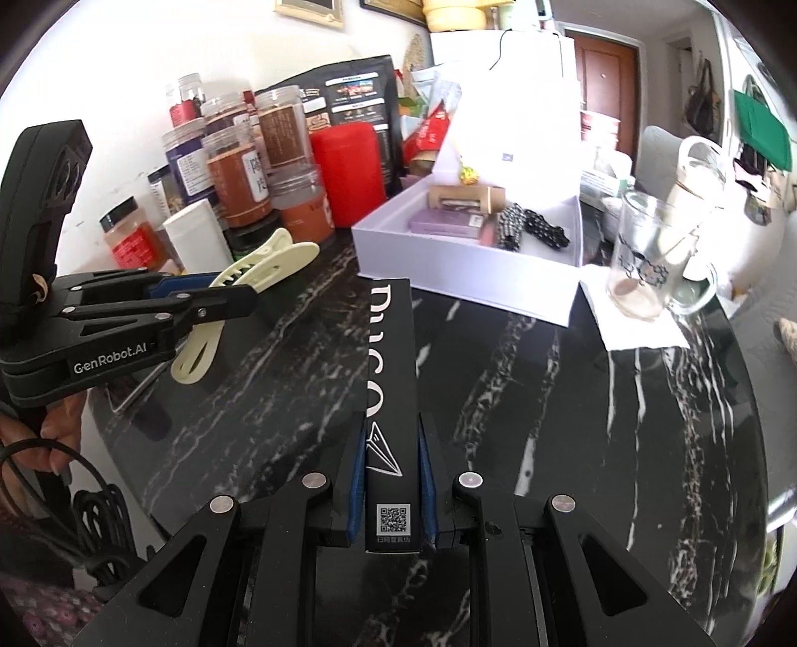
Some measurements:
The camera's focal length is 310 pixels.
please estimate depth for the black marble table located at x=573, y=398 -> 0.192 m
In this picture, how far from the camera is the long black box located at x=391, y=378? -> 0.112 m
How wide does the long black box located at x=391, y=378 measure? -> 0.017 m
